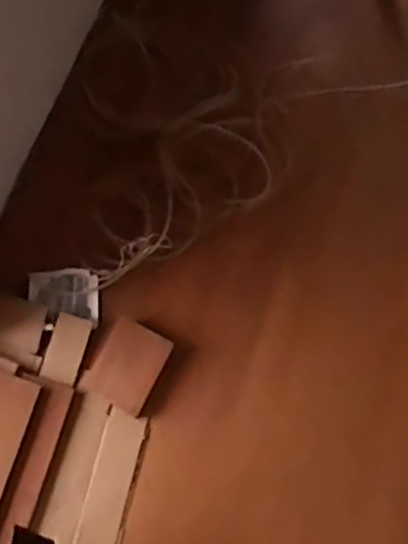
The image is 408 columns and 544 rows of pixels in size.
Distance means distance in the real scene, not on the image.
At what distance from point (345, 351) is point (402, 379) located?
0.136 metres

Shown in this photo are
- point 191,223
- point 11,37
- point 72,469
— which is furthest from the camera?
point 191,223

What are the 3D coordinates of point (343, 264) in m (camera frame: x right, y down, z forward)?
(0.332, -0.020, 1.630)

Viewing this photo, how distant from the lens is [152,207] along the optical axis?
1612 millimetres

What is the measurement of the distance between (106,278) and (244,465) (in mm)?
530

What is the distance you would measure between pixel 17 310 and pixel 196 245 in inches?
18.09

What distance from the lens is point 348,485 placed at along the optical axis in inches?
60.17

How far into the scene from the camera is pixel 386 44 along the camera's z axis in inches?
76.68

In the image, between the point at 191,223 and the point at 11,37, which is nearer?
the point at 11,37

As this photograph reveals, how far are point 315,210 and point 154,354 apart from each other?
20.75 inches

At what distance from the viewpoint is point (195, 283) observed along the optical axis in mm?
1582

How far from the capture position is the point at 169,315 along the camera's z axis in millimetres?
1570

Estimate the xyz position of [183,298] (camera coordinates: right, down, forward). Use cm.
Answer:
(-4.9, 6.2, 157.6)

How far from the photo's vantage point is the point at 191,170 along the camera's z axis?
1602mm

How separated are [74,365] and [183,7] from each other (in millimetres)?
1236

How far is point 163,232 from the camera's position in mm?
1592

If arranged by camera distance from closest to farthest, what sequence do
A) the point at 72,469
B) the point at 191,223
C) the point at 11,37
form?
the point at 11,37
the point at 72,469
the point at 191,223

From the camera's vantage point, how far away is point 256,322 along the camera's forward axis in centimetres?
157.5

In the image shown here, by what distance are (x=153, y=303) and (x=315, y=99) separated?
2.327ft

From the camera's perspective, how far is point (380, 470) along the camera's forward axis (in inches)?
60.19

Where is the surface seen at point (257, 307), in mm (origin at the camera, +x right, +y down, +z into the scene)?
(123, 81, 1579)

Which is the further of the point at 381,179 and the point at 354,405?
the point at 381,179

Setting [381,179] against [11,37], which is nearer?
[11,37]
